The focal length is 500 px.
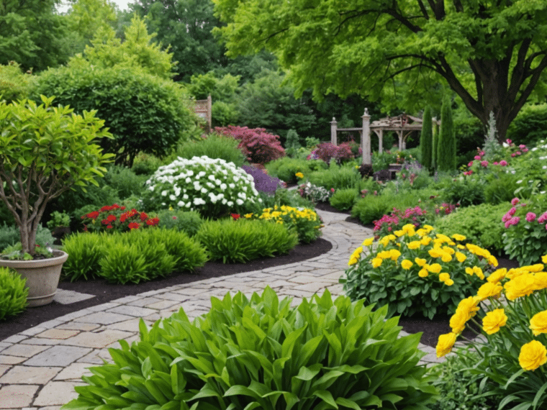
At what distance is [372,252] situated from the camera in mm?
4663

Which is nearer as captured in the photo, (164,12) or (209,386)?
(209,386)

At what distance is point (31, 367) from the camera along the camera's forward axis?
3.41 meters

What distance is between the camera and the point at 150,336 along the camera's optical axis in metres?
2.40

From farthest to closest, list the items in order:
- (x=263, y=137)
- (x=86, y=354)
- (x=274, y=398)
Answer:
(x=263, y=137) → (x=86, y=354) → (x=274, y=398)

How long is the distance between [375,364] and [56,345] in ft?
8.71

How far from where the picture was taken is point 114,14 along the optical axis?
32.8 metres

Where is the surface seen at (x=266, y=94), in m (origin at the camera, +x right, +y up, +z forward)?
(-0.38, 6.08, 27.59)

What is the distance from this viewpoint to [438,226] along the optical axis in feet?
24.5

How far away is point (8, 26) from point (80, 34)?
363 inches

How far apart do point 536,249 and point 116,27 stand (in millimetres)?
40432

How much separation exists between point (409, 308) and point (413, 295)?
0.75ft

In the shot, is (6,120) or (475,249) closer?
(475,249)

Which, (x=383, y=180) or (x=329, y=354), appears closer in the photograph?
(x=329, y=354)

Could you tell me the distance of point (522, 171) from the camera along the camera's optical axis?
8.01 m

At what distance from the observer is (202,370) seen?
2118mm

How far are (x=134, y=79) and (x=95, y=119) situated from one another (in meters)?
4.54

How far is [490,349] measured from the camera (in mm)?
2296

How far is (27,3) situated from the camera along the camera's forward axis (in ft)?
68.8

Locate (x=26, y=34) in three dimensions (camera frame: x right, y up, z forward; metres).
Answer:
(-9.78, 6.75, 19.73)

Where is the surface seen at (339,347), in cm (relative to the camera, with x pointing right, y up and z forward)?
(28, -60, 213)

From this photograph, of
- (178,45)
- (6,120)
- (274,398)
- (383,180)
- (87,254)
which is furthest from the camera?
(178,45)

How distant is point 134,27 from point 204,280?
1757 cm
